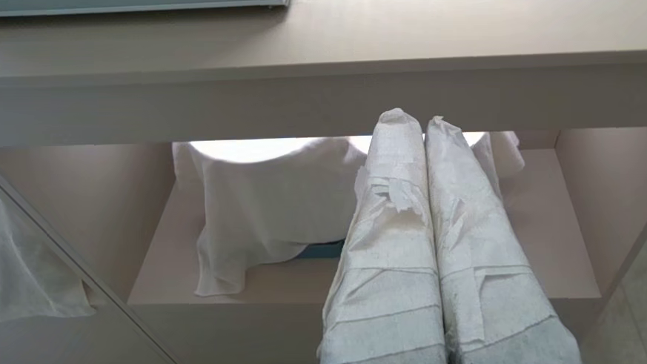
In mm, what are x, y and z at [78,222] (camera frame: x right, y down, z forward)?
(-362, 60, 772)

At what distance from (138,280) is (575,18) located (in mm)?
813

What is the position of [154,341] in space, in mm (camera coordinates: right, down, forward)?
(-325, 310, 998)

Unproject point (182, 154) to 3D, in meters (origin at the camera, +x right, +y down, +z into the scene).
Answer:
(-0.226, -0.046, 0.821)

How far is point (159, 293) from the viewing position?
2.918 feet

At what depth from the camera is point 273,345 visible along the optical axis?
984 mm

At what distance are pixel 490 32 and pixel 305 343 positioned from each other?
0.718 meters

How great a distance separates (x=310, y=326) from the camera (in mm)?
899

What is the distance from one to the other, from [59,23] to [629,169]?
734 mm

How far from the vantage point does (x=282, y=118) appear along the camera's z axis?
0.506 meters

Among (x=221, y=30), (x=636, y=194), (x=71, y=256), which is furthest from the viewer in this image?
(x=71, y=256)

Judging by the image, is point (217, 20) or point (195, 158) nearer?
point (217, 20)

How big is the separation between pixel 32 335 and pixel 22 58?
2.297 feet

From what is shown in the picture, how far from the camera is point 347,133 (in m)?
0.514

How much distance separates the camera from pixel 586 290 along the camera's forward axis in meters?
0.762

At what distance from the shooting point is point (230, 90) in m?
0.482

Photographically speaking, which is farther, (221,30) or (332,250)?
(332,250)

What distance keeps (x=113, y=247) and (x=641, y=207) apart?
2.669 ft

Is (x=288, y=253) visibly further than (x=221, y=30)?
Yes

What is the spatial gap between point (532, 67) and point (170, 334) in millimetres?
825

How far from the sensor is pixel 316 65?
445mm

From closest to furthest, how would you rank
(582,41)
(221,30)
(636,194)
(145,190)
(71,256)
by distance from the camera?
(582,41) → (221,30) → (636,194) → (71,256) → (145,190)

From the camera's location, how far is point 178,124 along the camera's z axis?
0.527 m
